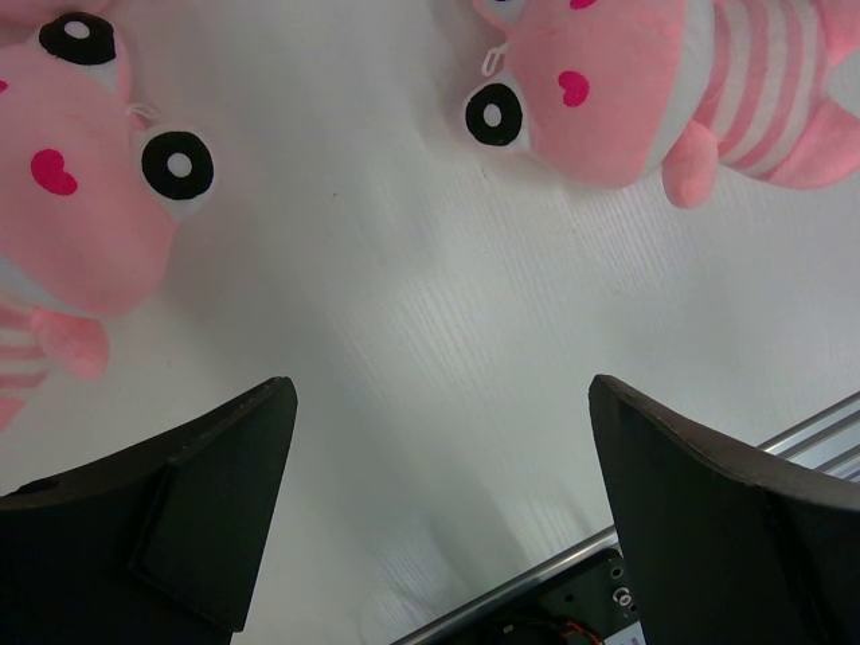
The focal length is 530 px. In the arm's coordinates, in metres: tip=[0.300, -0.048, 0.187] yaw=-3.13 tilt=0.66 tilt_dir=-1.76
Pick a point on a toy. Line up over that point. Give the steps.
Toy: pixel (613, 90)
Where the gripper would land: (400, 291)
Error right in the picture ~ 0.089 m
Error up in the picture ~ 0.099 m
Picture right, in the arm's axes = (cos(yaw), sin(yaw)) = (cos(-3.13), sin(-3.13)) = (-1.000, -0.012)
Picture up, in the arm's axes = (-sin(yaw), cos(yaw)) = (0.012, -1.000)
Move = error right * picture right + error up * picture up = 0.089 * (-1.000, -0.012) + 0.099 * (0.012, -1.000) = (-0.088, -0.100) m
Goal = tip + move = (0.300, -0.048) + (-0.088, -0.100) = (0.212, -0.148) m
Length of the move = sqrt((-0.088)**2 + (-0.100)**2) = 0.133 m
Lined up before the move (within 0.02 m)? 0.133 >= 0.02, so no
